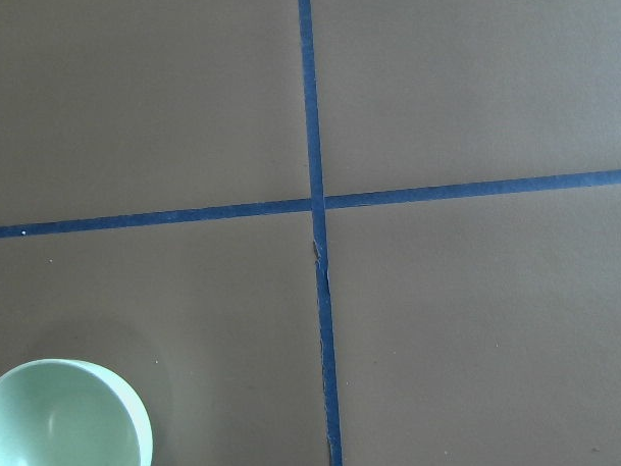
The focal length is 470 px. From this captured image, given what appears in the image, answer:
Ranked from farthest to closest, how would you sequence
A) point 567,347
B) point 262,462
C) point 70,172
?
point 70,172 → point 262,462 → point 567,347

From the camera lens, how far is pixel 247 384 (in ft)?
1.21

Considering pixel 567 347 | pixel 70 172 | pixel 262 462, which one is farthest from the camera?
pixel 70 172

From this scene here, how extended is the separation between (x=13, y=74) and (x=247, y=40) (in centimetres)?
21.1

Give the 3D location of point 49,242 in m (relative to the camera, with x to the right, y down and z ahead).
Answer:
(-0.220, 0.008, 0.400)

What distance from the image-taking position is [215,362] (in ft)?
1.23

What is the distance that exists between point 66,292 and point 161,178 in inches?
4.87

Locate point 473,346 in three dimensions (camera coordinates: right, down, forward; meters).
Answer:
(0.121, 0.084, 0.349)

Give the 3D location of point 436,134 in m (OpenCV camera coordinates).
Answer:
(0.097, -0.076, 0.362)

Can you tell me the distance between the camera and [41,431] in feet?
1.24

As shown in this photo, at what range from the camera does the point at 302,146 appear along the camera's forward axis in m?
0.38

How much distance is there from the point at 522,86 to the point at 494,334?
0.19 meters

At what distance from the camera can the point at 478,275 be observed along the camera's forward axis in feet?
1.15

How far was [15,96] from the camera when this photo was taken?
1.352 feet

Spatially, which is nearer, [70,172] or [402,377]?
[402,377]

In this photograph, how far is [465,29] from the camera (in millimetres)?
364

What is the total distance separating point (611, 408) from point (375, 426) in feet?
0.55

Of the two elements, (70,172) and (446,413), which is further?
(70,172)

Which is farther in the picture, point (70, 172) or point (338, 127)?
point (70, 172)

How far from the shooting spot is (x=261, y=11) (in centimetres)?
38.7

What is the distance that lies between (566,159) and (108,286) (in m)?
0.37

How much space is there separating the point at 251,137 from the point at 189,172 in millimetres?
59

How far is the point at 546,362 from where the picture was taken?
0.34 metres
